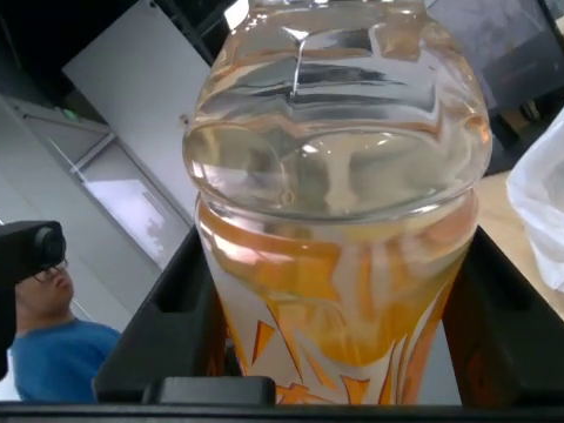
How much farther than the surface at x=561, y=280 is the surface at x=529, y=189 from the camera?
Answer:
62 mm
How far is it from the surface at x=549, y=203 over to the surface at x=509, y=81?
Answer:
400 mm
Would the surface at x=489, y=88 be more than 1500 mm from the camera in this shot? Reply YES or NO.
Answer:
NO
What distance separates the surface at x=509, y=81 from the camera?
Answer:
753 mm
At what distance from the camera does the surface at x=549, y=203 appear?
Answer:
472 mm
